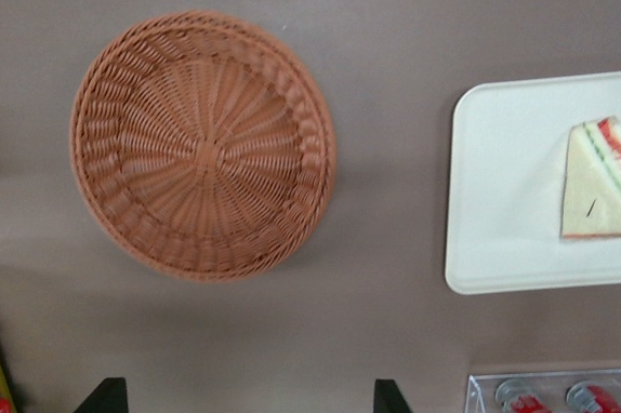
To pick up the basket at (203, 146), how wide is it across? Answer in a sentence. -> Side to side, the width of the basket at (203, 146) is about 28.9cm.
Compute the depth of the basket at (203, 146) in camera coordinates. Answer in a sentence. -> From the viewpoint of this photo, the basket at (203, 146) is 49.7cm away.
Determine the distance from the sandwich at (591, 181) to the basket at (203, 146). Answer in a sentence. -> A straight line from the sandwich at (591, 181) to the basket at (203, 146) would be 47.7cm long.
